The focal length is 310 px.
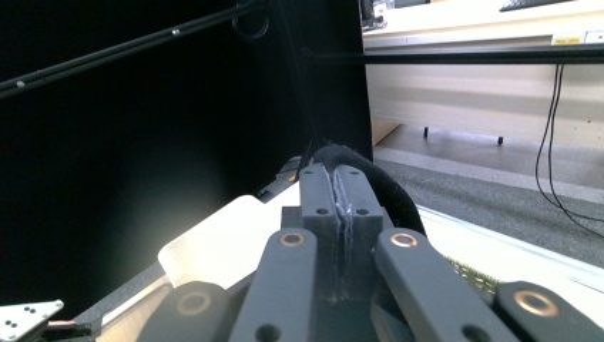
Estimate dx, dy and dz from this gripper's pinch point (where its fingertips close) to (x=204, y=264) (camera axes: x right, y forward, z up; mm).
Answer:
(-176, 423, -154)

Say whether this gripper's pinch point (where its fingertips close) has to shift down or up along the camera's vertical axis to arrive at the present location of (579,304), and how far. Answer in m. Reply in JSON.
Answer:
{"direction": "down", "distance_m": 0.146}

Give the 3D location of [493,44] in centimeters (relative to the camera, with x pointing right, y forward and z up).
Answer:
(73.6, 116.9, 48.1)

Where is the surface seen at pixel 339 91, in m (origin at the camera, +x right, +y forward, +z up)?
(0.185, 1.465, 0.375)

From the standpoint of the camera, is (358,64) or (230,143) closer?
(358,64)

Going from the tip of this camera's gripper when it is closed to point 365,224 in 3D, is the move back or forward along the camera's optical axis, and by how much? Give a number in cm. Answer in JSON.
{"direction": "back", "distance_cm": 3.2}

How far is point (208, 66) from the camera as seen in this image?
136.2 cm

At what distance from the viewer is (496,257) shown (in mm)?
440

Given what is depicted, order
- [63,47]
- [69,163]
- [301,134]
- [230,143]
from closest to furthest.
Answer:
[63,47], [69,163], [230,143], [301,134]

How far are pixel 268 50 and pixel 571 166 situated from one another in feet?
5.024

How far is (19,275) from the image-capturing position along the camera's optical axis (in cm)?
110.4

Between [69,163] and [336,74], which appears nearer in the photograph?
[69,163]

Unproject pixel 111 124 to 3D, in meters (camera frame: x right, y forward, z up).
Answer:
(-0.719, 1.170, 0.176)

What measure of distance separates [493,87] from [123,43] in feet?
4.859

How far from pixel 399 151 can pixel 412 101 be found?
0.387m

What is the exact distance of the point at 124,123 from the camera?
47.13 inches

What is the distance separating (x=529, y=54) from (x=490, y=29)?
0.429 metres

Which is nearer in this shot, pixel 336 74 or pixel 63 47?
pixel 63 47

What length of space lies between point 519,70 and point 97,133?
1630mm

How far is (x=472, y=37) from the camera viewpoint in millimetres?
1230

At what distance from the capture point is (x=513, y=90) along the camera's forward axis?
4.095 ft

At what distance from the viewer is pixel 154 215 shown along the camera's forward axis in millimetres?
1377

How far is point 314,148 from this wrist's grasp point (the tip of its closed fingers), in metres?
1.642

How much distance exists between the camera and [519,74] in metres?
1.203

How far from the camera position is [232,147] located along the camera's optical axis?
60.83 inches

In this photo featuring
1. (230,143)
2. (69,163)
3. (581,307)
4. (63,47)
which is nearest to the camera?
(581,307)

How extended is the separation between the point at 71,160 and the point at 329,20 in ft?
3.731
